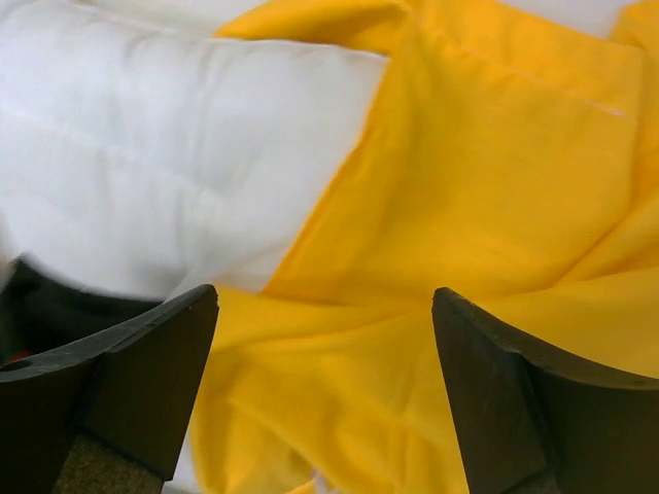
What distance separates the pillow located at 154,134 from the camera? Give it in centimetres. Digits only.
30.2
What distance separates the pillowcase located at 484,196 from the camera? Give it in centimetres. Digits only.
27.7
What distance separates the spot at 369,119 from the camera? Give it in centimetres. Digits only.
27.6
What distance separates the spot at 25,78 from the camera? Give it in centimetres. Digits only.
33.0
What distance separates the spot at 363,317 from the camera? Give it in centimetres. Digits only.
26.7
